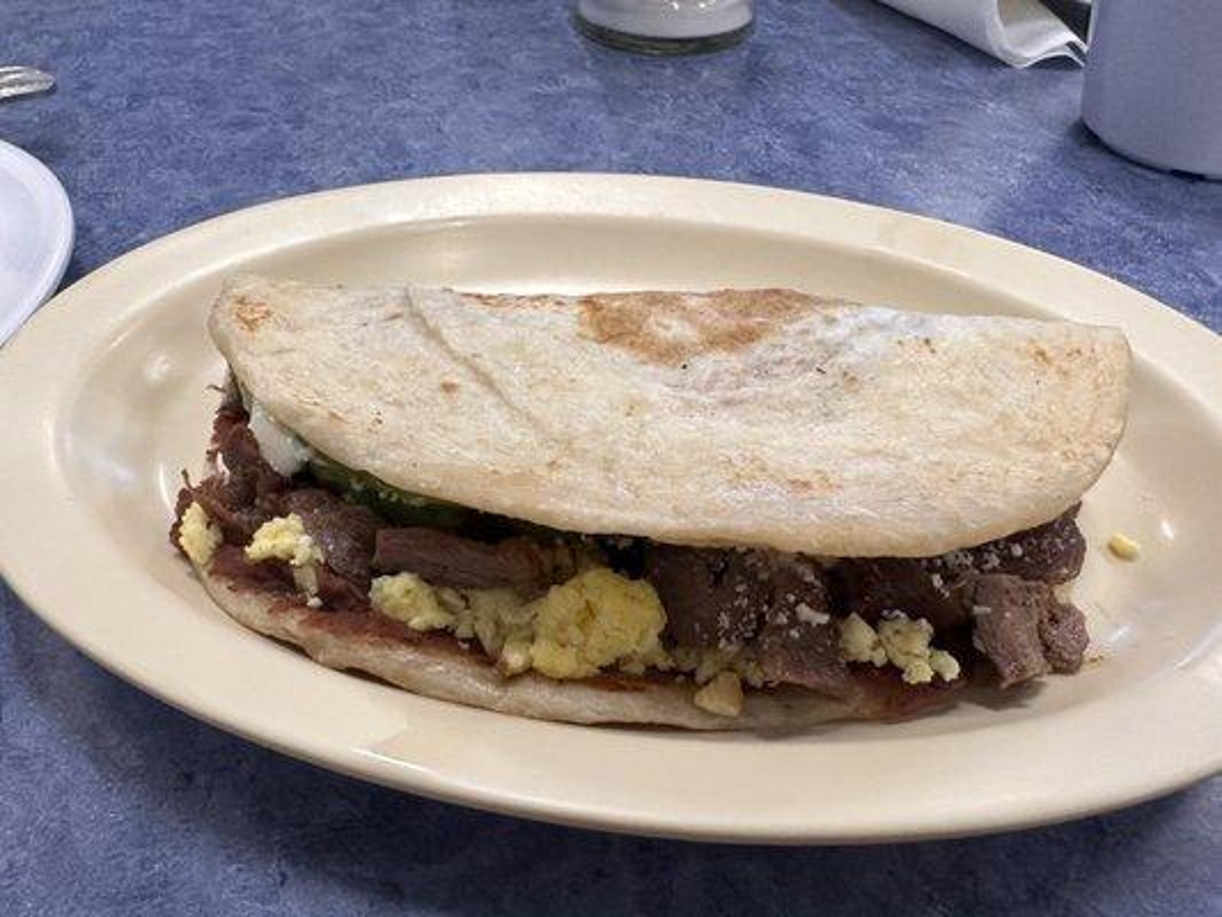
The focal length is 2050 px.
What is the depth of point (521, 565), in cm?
39.7
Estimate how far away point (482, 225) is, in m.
0.527
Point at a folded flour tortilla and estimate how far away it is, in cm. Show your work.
Pixel: (672, 441)
Edge pixels: (246, 393), (1119, 434)
Apparent size = √((1119 − 246)² + (434 − 393)²) = 874 px
Physical size ≈ 17.5 cm
Depth = focal length × physical size / apparent size = 2050 × 17.5 / 874 = 41.0 cm
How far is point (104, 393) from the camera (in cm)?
45.2
